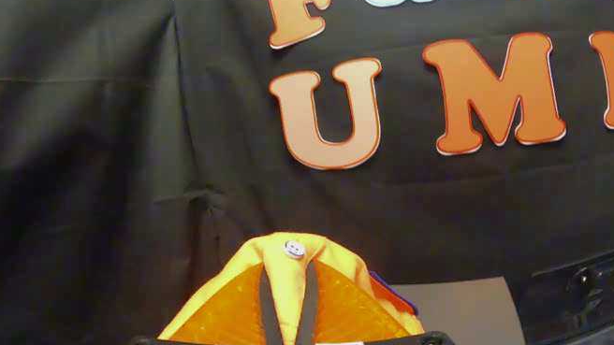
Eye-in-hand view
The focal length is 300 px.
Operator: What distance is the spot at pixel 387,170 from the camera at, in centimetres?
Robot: 77.0 cm.
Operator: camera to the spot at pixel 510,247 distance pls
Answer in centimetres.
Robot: 69.3 cm.
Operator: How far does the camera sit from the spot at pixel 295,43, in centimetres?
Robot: 77.9 cm.
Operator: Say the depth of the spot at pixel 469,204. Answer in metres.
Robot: 0.715 m.
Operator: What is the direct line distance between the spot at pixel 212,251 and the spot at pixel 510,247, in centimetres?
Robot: 88.4 cm.
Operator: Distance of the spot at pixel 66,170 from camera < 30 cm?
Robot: No.
